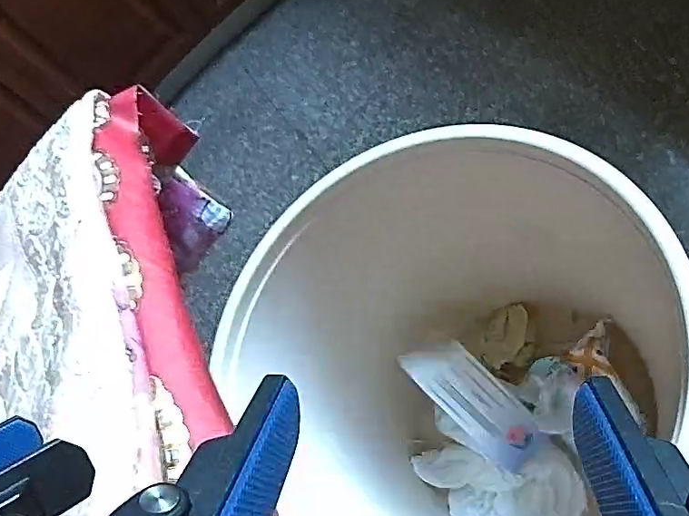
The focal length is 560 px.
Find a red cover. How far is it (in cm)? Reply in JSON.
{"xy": [142, 257], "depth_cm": 29.9}
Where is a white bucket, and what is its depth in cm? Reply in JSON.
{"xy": [260, 311], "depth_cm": 33.5}
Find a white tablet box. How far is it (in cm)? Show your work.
Location: (477, 402)
Edge pixels: (424, 348), (525, 456)
Apparent size = √((525 − 424)² + (456 − 348)²) = 148 px
Physical size ≈ 12.3 cm
Distance = focal length × physical size / apparent size = 560 × 12.3 / 148 = 46.5 cm
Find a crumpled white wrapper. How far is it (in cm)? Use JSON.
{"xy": [505, 497], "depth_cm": 42.2}
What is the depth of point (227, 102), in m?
1.24
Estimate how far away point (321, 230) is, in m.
0.35
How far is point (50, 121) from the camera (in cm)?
115.3
